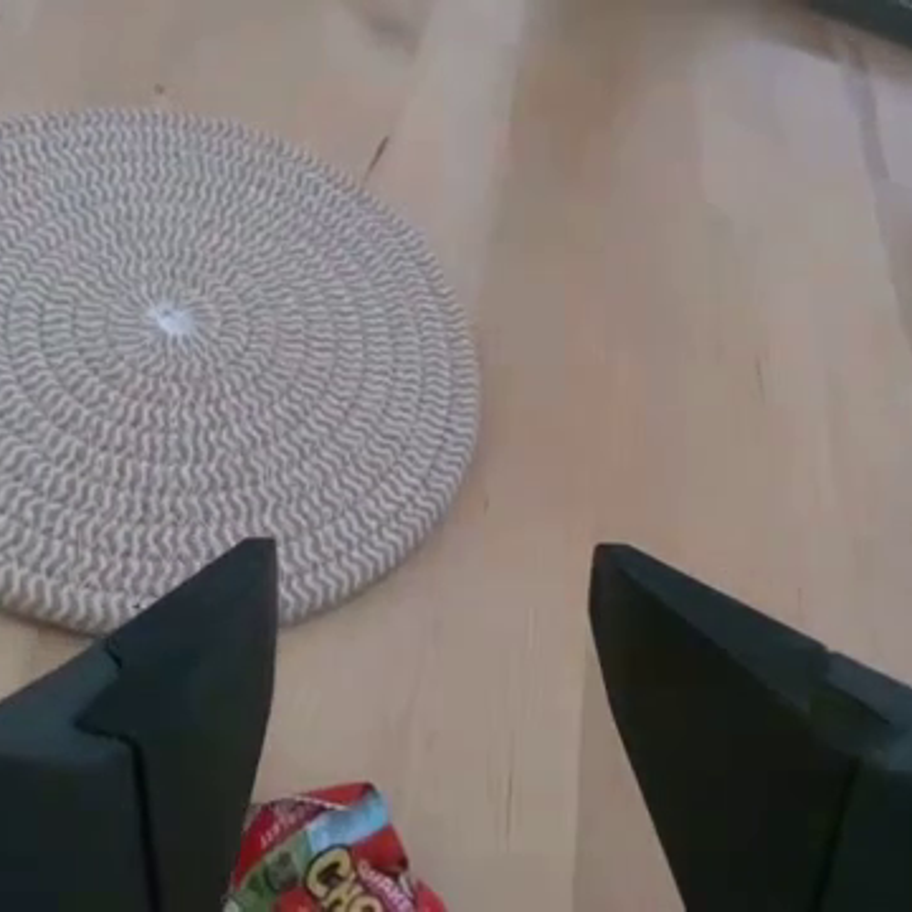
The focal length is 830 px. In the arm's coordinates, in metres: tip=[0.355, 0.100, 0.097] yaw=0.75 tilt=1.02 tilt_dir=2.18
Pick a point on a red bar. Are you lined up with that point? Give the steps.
Red bar: pixel (323, 857)
Going straight down, the gripper lands at: (317, 779)
Offset right in the image: about 0.001 m
Offset up in the image: about -0.016 m
Image right, in the arm's axes = (cos(yaw), sin(yaw)) = (cos(0.75), sin(0.75)) = (0.732, 0.682)
Image up, in the arm's axes = (-sin(yaw), cos(yaw)) = (-0.682, 0.732)
Move = offset right * image right + offset up * image up = 0.001 * (0.732, 0.682) + (-0.016) * (-0.682, 0.732) = (0.012, -0.011) m
New position = tip + move = (0.355, 0.100) + (0.012, -0.011) = (0.367, 0.089) m
Length of the move = sqrt(0.012^2 + (-0.011)^2) = 0.016 m
Lined up (within 0.02 m)? 0.016 < 0.02, so yes
